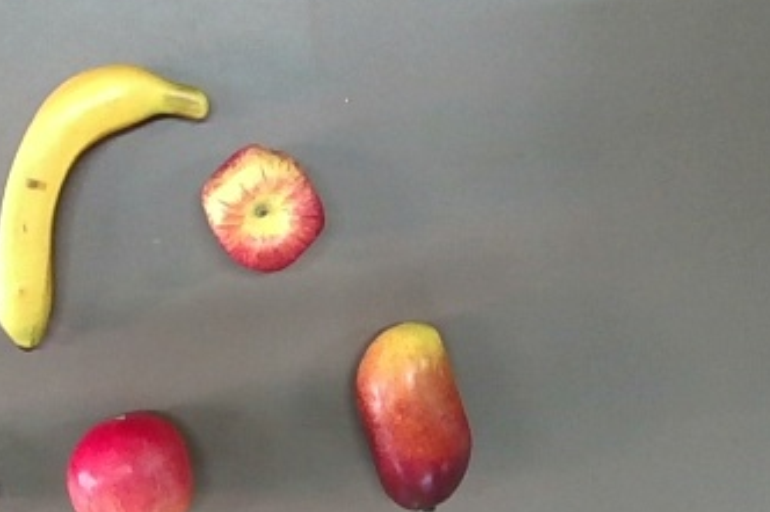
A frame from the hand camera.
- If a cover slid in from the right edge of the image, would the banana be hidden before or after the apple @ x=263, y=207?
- after
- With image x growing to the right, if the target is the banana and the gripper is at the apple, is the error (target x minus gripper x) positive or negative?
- negative
